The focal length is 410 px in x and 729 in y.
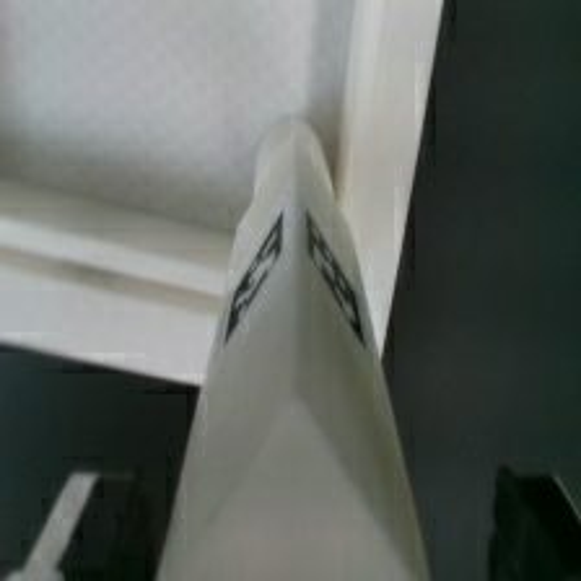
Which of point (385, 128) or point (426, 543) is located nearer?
point (385, 128)

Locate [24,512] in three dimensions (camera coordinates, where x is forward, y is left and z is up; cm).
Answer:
(22.7, 15.0, -7.1)

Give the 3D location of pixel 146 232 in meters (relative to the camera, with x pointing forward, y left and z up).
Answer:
(0.179, 0.064, 0.013)

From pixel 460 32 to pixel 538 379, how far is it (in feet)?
0.386

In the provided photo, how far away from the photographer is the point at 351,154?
16.1 cm

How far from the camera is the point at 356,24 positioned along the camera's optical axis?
0.551 feet

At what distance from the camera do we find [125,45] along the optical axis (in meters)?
0.172

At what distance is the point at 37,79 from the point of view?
17.3 centimetres

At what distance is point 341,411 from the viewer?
0.209ft

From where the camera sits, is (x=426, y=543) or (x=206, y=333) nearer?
(x=206, y=333)

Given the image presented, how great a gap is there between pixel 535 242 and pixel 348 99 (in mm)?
107

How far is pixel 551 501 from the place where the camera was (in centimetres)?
7.6

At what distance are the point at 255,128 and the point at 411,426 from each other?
12.4 cm

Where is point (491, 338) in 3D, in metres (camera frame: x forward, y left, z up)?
(0.216, -0.103, -0.016)

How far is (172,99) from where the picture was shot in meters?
0.178

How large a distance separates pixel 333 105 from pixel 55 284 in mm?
124

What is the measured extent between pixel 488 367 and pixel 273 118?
0.136 metres

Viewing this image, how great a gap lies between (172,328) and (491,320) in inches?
6.24

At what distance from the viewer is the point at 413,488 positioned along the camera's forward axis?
236 mm

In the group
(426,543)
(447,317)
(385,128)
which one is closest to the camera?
(385,128)

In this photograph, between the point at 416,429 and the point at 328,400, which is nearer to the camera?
the point at 328,400

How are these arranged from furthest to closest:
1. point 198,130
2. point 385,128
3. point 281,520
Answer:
point 198,130 > point 385,128 > point 281,520

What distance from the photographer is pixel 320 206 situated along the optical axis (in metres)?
0.117
